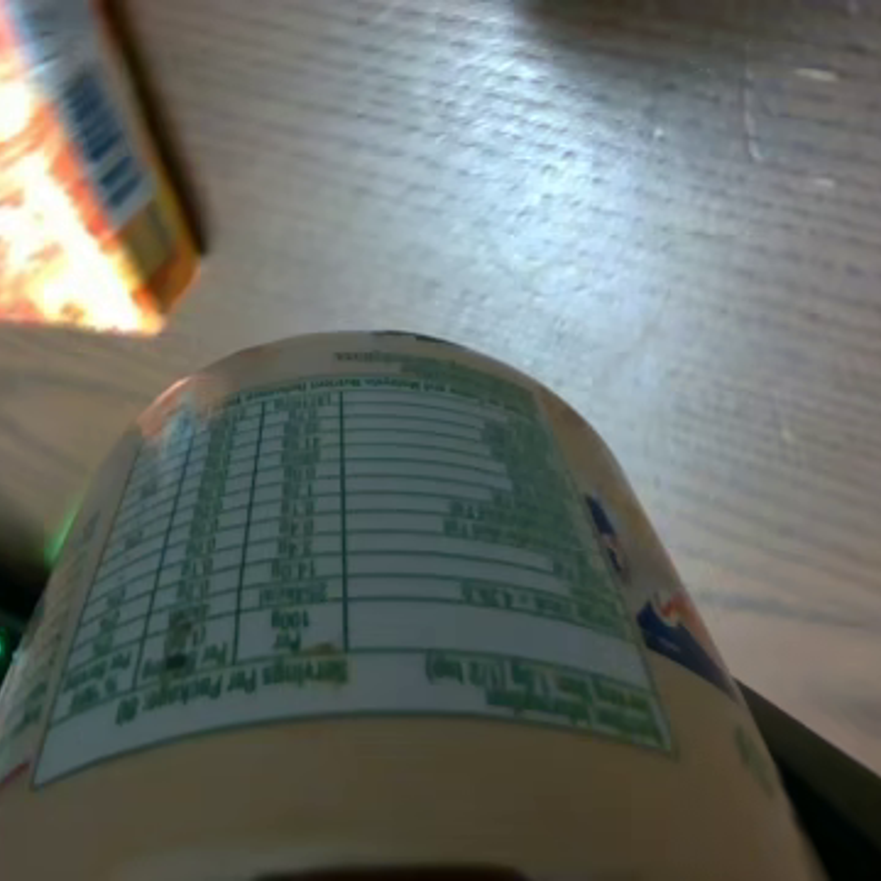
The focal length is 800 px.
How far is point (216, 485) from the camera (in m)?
0.070
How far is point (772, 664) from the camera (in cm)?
22.8
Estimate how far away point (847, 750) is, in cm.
24.8
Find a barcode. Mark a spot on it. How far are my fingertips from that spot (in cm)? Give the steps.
Where the fingertips would meet: pixel (348, 728), depth: about 9.5 cm
Barcode: pixel (116, 167), depth: about 15.3 cm
Ahead = object depth - fingertip depth = 15.3 - 9.5 = 5.8 cm
Right of the fingertips: about -4.5 cm
Down from the fingertips: about -8.7 cm
Distance = sqrt(ahead^2 + right^2 + down^2) = sqrt(5.8^2 + (-4.5)^2 + (-8.7)^2) = 11.4 cm
